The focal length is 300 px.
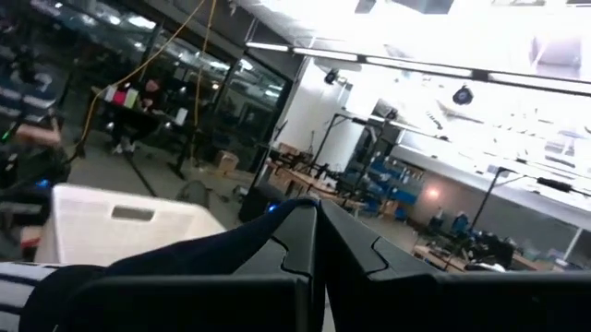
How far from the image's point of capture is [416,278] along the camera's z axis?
4.2 cm

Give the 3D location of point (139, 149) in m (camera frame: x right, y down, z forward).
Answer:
(-2.202, -0.222, 4.293)

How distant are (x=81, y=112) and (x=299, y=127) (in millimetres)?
3047

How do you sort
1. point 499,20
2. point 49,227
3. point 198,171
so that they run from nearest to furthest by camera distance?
point 49,227 < point 499,20 < point 198,171

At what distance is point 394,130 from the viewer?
4.781 m

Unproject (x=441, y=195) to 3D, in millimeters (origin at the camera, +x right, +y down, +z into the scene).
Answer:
(2143, 430, 4343)

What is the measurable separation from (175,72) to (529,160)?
5.012m

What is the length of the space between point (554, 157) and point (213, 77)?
4.751 meters

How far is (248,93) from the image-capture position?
497.6 cm

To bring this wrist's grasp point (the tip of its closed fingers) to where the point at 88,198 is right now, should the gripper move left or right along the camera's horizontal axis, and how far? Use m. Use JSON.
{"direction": "left", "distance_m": 0.386}

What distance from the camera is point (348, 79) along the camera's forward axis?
16.424 ft

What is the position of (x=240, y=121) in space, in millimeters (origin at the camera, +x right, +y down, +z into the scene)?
(-882, -732, 4999)

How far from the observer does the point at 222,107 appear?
15.896 feet

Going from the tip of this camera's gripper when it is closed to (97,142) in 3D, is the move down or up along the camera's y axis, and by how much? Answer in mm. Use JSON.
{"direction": "up", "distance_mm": 318}

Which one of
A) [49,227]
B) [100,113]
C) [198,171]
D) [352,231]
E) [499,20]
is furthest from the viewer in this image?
[198,171]

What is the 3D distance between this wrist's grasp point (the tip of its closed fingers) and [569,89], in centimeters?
291.8

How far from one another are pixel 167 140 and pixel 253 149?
4.497ft

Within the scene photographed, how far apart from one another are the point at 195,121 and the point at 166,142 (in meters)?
0.534

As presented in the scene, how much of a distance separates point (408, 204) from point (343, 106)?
1.891 meters

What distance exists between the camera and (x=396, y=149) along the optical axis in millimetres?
4729

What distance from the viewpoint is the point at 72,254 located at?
553 mm

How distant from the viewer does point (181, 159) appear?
464.8 centimetres

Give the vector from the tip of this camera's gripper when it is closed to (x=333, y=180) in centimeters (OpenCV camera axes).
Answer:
(55.6, 19.3, 417.5)

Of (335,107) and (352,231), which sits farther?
(335,107)

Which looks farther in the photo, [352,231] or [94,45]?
[94,45]

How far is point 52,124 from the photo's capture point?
57.91 inches

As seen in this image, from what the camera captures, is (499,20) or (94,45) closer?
(499,20)
